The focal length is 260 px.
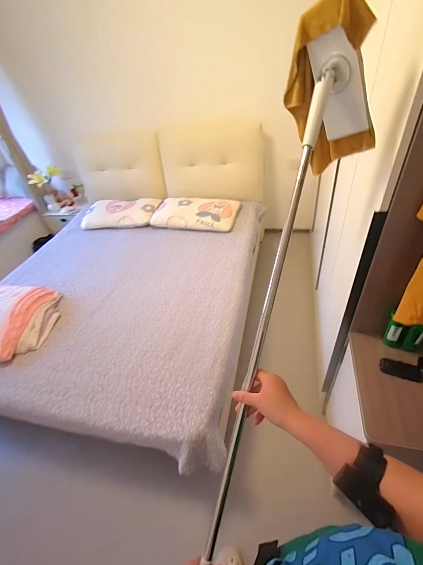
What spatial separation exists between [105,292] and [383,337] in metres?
1.479

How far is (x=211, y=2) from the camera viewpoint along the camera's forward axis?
6.184ft

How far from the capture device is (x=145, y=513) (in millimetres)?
1348

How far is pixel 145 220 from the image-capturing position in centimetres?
226.9

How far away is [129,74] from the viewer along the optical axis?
6.849 feet

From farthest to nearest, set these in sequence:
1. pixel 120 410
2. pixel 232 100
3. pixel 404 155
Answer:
pixel 232 100
pixel 120 410
pixel 404 155

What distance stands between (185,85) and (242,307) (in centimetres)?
181.5

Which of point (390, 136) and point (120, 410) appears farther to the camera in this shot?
point (120, 410)

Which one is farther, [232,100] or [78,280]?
[232,100]

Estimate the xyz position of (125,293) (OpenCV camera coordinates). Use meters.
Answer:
(-0.537, 0.065, 1.666)

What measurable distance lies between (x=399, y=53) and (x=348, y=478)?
0.948 m

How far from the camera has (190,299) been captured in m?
1.622

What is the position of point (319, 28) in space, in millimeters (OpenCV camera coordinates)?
(216, -508, 520)

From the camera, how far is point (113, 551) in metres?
1.442

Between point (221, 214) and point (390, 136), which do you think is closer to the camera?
point (390, 136)

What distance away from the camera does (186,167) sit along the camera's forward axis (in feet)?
7.626

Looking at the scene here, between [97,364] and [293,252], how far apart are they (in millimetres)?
2022

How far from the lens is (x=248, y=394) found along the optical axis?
1.670 ft

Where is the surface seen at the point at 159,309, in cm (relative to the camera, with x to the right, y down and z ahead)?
(-30.8, 15.8, 158.9)

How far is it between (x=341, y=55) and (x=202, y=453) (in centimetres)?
129.7

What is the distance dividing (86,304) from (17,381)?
1.597ft

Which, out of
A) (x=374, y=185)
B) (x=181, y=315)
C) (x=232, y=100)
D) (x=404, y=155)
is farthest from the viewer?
(x=232, y=100)

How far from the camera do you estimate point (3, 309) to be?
1520mm
